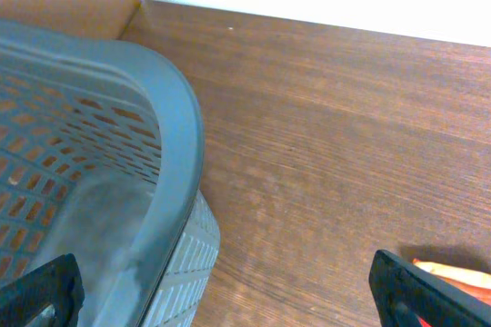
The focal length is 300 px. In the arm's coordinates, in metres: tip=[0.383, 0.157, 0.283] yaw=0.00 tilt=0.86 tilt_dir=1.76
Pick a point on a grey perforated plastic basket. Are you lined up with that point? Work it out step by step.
Grey perforated plastic basket: at (61, 87)
Going straight down, the gripper lands at: (276, 280)
Offset right in the picture ~ -0.129 m
Offset up in the picture ~ 0.122 m
Picture right, in the arm's axes = (cos(yaw), sin(yaw)) = (cos(0.00), sin(0.00)) = (1.000, 0.000)
Picture up, in the arm's axes = (-sin(yaw), cos(yaw)) = (0.000, 1.000)
Move = offset right * picture right + offset up * picture up = -0.129 * (1.000, 0.000) + 0.122 * (0.000, 1.000) = (-0.129, 0.122) m
Target = tip + move = (0.383, 0.157) + (-0.129, 0.122) = (0.254, 0.279) m
Distance to move = sqrt((-0.129)**2 + 0.122**2) = 0.178 m
Lined up (within 0.02 m)? 0.178 >= 0.02, so no
